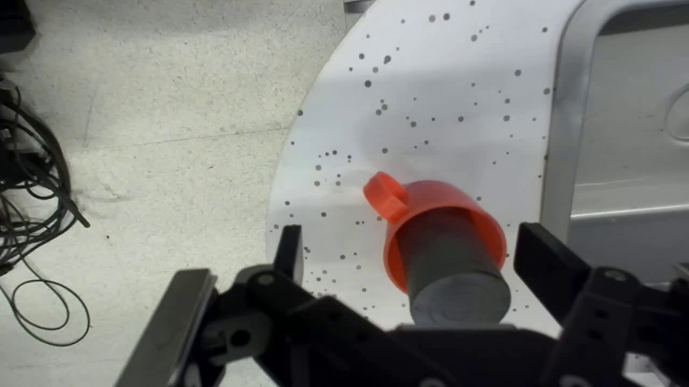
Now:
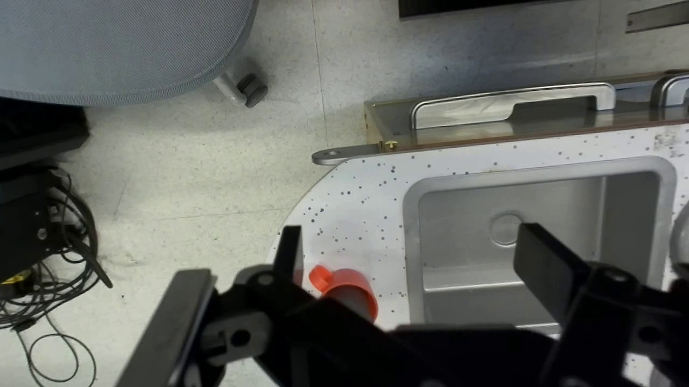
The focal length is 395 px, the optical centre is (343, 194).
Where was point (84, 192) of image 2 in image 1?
[43, 111]
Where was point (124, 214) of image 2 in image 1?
[96, 138]
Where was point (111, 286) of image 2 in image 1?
[91, 227]
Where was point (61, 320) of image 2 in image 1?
[40, 264]
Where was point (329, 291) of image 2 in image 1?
[405, 221]
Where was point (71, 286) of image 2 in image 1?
[45, 226]
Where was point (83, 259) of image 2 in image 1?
[53, 194]
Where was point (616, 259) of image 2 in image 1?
out of view
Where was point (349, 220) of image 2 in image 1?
[443, 81]
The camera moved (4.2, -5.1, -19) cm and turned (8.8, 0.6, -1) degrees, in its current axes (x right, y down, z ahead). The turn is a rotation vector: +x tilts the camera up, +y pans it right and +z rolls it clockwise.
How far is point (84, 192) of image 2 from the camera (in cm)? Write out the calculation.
In image 1: (43, 111)
Lens distortion: small
With the camera's turn undone = (43, 111) rotated by (-8.8, -0.6, 1) degrees = (44, 167)
Parallax in x = 44 − 84 = -40 px
Pixels from centre = 44 − 343 = -299 px
Depth = (focal length × move right − pixels from centre × move ahead) ÷ parallax = (395 × 4.2 − (-299) × (-19)) ÷ (-40) = (1659 − 5681) ÷ (-40) = -4022 ÷ (-40) = 100.5 cm
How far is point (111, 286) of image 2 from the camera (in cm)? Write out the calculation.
In image 1: (91, 227)
Lens distortion: small
With the camera's turn undone = (91, 227) rotated by (-8.8, -0.6, 1) degrees = (78, 285)
Parallax in x = 78 − 111 = -33 px
Pixels from centre = 78 − 343 = -265 px
Depth = (focal length × move right − pixels from centre × move ahead) ÷ parallax = (395 × 4.2 − (-265) × (-19)) ÷ (-33) = (1659 − 5035) ÷ (-33) = -3376 ÷ (-33) = 102.3 cm
